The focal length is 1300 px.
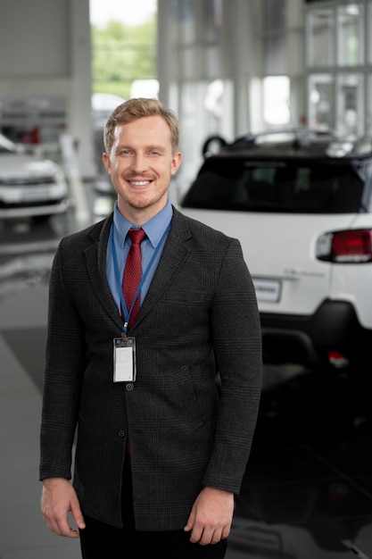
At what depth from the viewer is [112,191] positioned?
32.5 meters

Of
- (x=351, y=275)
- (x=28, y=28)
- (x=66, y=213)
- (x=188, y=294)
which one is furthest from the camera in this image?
(x=28, y=28)

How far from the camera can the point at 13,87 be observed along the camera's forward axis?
3970cm

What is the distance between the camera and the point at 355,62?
2792cm

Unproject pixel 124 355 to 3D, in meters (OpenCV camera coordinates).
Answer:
(-0.14, 0.18, 3.05)

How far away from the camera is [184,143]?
46.4 m

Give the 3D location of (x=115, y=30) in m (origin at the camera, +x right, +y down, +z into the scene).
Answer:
(-2.76, -9.74, 50.80)

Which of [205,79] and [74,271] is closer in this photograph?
[74,271]

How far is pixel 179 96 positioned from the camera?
47.0 m

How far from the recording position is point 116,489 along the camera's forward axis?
313 centimetres

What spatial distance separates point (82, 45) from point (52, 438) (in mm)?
37410

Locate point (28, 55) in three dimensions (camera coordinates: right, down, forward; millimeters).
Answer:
(-4854, -6908, 40069)

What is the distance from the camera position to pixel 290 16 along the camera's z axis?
122 feet

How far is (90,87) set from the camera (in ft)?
132

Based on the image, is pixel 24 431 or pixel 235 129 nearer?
pixel 24 431

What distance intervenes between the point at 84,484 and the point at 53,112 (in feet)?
121

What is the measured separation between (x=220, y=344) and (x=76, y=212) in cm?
2224

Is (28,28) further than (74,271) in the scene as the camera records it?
Yes

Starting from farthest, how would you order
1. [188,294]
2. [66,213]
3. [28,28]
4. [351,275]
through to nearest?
[28,28] → [66,213] → [351,275] → [188,294]

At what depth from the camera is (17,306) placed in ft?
42.9

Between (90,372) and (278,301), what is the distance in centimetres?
473

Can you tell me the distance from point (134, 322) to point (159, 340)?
7 cm

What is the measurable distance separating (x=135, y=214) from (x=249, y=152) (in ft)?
19.4
